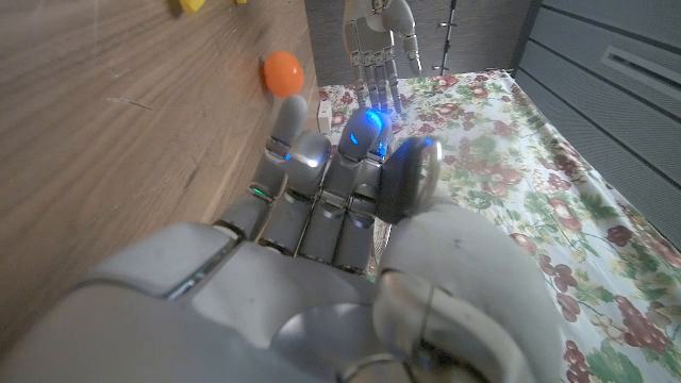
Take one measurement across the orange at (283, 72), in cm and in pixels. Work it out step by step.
True size ≈ 6.9 cm
Endpoints: (264, 80), (300, 67)
Size in the image = √((300 - 264)² + (80 - 67)²) = 38 px
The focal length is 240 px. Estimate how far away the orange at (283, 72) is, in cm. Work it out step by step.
Distance = focal length · true size / size in the image = 240 · 6.9 / 38 = 43.6 cm
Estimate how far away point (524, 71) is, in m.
1.79
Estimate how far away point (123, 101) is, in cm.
18.1
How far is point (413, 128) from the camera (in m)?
0.90
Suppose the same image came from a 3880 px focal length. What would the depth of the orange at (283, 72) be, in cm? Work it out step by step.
Distance = focal length · true size / size in the image = 3880 · 6.9 / 38 = 704.5 cm
